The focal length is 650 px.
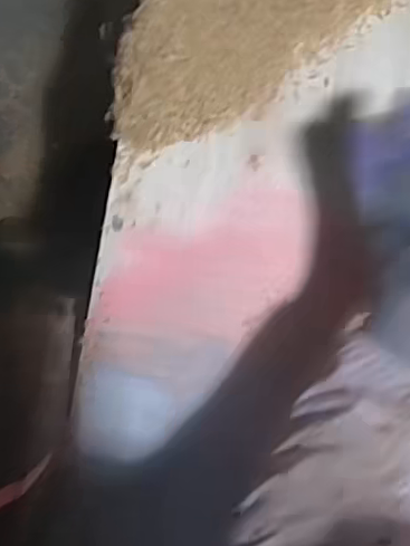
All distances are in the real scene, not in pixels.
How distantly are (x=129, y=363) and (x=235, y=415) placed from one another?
94 mm

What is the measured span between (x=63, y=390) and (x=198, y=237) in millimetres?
153

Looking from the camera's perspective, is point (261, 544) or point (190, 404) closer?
point (261, 544)

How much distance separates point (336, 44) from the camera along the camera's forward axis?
0.488 m

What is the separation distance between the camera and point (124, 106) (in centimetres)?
49.5

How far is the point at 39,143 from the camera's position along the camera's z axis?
131.1cm

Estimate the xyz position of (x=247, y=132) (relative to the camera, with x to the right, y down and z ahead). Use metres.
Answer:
(0.034, -0.112, 0.502)

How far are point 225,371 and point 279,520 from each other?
0.165 metres

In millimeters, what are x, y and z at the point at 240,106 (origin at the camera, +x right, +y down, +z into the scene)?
(28, -132, 502)

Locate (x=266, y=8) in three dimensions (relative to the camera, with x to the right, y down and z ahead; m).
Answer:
(0.048, -0.206, 0.483)

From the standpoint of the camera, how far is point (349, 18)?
0.484 m

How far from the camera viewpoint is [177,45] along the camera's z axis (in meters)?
0.477

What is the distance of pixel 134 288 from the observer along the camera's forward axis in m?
0.529

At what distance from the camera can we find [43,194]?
133.9 centimetres

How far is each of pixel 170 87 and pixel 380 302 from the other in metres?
0.224

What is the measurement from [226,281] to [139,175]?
0.109 metres

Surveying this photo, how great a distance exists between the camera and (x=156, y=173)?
512mm

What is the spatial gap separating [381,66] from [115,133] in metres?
0.216

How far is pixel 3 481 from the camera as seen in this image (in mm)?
424
